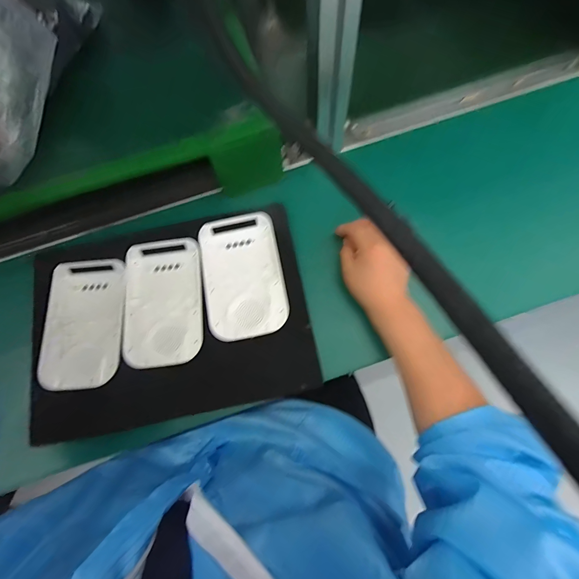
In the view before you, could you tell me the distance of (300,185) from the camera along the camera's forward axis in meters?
0.472

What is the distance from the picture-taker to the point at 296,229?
44.9 centimetres

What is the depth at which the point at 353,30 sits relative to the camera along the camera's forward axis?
32.0 cm

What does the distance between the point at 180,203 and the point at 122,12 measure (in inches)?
9.72

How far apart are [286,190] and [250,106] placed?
4.56 inches

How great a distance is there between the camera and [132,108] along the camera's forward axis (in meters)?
0.481

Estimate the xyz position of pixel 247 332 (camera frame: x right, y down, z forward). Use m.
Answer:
(-0.050, 0.051, 0.390)

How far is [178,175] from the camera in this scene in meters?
0.473

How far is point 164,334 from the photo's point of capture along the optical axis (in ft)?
1.314

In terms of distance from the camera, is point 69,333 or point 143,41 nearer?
point 69,333

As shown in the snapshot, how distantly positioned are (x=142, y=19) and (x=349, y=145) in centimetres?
33.1

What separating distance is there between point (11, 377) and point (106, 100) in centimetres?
38.3

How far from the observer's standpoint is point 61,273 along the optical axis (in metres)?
0.424

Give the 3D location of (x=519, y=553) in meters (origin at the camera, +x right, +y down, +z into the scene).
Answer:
(0.147, 0.168, 0.207)

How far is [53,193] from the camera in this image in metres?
0.369

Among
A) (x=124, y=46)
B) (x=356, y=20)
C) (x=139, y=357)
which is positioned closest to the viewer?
(x=356, y=20)

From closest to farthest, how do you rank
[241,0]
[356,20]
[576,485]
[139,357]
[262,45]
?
[356,20]
[139,357]
[241,0]
[262,45]
[576,485]

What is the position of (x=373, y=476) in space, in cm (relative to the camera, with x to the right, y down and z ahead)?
(10.4, 23.4, 40.6)

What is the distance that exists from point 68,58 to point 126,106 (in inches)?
3.21

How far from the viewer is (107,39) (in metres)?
0.429

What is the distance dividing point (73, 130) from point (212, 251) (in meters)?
0.225

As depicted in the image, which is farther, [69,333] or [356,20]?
[69,333]

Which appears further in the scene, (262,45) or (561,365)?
(561,365)
